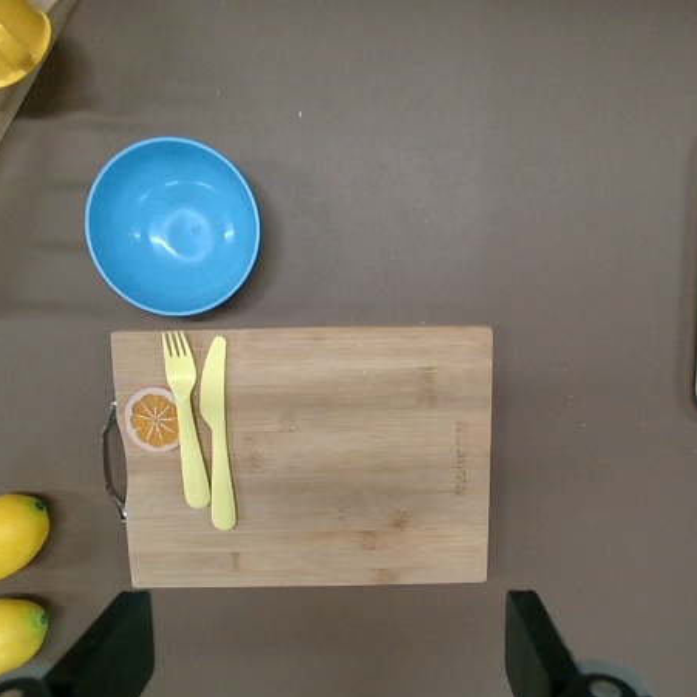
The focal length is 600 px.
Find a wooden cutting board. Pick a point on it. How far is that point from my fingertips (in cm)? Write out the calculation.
Where the fingertips would meet: at (330, 604), depth ≈ 16.4 cm
Wooden cutting board: at (360, 424), depth ≈ 53.3 cm
Forward = object depth − fingertip depth = 53.3 − 16.4 = 36.9 cm
Right of the fingertips ≈ 0.4 cm
Down from the fingertips ≈ -2.1 cm
Total distance = √(forward² + right² + down²) = √(36.9² + 0.4² + (-2.1)²) = 37.0 cm
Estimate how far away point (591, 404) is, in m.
0.541
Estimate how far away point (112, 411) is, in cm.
53.8
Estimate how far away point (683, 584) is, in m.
0.572
